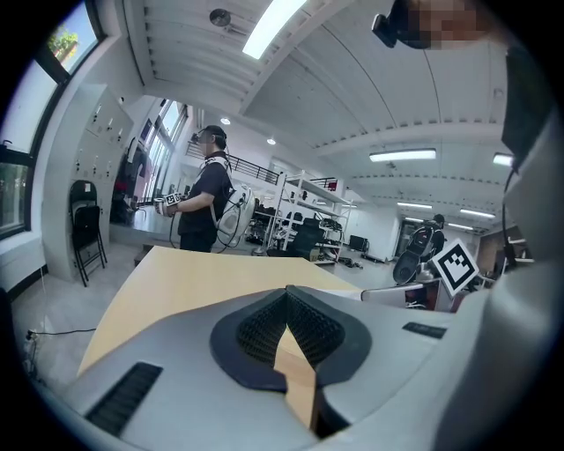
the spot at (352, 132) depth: 1.954 m
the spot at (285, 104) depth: 1.707 m
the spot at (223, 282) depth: 0.455 m
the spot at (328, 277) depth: 0.774 m
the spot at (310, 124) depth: 2.089 m
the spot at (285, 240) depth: 2.444 m
